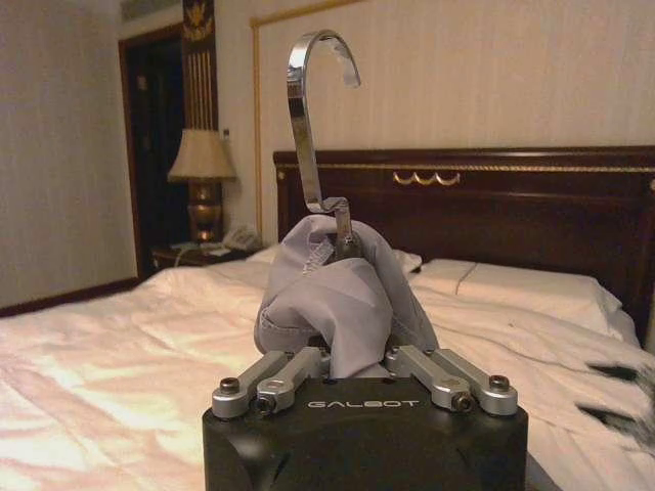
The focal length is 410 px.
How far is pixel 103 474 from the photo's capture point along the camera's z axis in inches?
25.26

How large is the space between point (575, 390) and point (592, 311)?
57.6cm

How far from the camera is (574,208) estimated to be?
1676 millimetres

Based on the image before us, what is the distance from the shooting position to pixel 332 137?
2335 mm

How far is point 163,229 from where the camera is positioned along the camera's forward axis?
12.025 ft

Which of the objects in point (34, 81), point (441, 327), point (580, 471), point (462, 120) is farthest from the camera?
point (34, 81)

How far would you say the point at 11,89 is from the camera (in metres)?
2.824

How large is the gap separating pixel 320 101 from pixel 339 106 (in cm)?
13.4

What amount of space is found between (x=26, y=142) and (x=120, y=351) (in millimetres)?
2690

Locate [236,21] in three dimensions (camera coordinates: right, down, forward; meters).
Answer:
(-0.600, -1.484, 2.596)

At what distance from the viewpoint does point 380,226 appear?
7.183 ft

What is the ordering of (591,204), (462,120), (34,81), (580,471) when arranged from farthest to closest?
(34,81), (462,120), (591,204), (580,471)

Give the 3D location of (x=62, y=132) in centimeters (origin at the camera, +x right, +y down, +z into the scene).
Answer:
(-208.2, -92.3, 312.0)

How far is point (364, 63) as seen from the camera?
214.9 centimetres

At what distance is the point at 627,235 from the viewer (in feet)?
5.217

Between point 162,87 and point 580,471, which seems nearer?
point 580,471

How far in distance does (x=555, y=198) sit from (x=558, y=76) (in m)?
0.514

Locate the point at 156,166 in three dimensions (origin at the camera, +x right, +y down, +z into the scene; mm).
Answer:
(-1548, -754, 3586)

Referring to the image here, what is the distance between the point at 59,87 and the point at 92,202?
90.2 cm

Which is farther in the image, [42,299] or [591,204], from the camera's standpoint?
[42,299]

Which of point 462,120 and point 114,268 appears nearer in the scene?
point 462,120

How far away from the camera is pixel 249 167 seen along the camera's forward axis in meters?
2.734

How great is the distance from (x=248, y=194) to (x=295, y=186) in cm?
47.9
